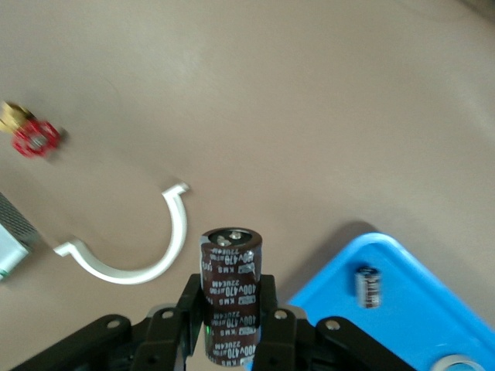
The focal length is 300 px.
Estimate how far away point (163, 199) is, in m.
0.406
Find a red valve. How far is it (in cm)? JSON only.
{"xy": [32, 139], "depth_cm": 36.6}
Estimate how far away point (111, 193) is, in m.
0.408
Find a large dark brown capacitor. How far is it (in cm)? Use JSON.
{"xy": [231, 287], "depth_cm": 13.0}
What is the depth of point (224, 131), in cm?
38.7
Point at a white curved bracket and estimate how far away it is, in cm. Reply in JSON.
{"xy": [162, 266], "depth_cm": 39.4}
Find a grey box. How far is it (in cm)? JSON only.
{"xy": [9, 236], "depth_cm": 38.7}
